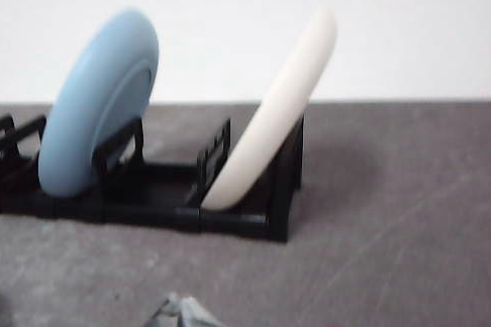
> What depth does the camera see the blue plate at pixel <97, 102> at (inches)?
14.4
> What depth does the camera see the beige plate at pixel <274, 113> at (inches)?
12.5
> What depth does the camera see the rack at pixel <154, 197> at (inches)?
19.1
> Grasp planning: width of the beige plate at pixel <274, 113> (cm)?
3.0
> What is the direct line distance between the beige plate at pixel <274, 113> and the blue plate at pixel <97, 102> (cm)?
14.2
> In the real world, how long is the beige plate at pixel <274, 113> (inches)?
6.5
